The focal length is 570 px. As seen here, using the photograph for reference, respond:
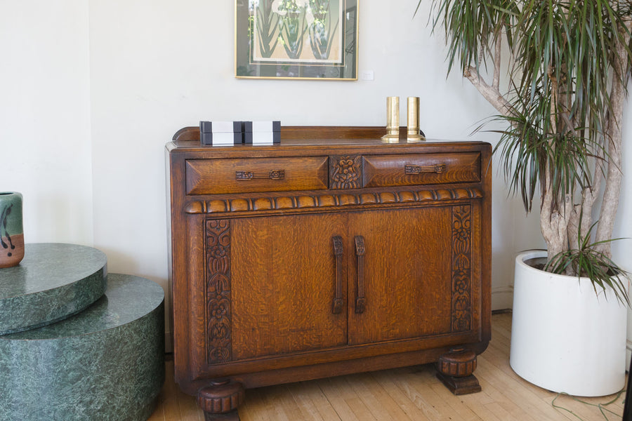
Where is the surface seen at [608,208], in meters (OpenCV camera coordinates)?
(1.12, -0.01, 2.19)

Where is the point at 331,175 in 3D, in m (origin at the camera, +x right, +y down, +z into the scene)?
(0.05, -0.12, 1.92)

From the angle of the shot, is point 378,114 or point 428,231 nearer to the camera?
point 428,231

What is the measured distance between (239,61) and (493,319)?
1767 mm

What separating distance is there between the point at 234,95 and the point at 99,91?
527mm

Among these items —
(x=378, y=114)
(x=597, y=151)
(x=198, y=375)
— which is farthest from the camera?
(x=378, y=114)

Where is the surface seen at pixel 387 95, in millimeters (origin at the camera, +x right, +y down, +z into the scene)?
(323, -524, 2592)

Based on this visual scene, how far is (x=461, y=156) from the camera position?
2.08m

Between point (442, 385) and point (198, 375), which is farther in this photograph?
point (442, 385)

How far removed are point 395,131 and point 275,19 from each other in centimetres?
68

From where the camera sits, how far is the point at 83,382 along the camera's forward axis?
67.0 inches

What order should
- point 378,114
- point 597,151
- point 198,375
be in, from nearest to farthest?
point 198,375
point 597,151
point 378,114

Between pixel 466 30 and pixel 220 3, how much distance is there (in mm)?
987

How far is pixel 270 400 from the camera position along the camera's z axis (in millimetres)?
2088

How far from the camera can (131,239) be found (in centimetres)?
236

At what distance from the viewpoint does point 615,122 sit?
2.10m

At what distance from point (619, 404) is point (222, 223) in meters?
1.56

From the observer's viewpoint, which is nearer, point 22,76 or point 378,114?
point 22,76

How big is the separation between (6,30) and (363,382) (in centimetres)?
190

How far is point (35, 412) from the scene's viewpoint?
167cm

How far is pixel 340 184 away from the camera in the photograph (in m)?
1.94

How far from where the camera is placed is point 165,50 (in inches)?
89.6

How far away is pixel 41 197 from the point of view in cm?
227
